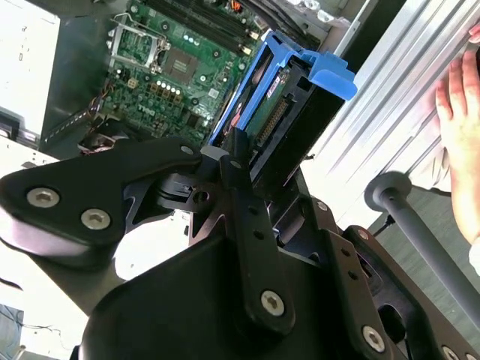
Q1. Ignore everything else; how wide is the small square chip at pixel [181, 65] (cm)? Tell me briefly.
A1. 4.0 cm wide.

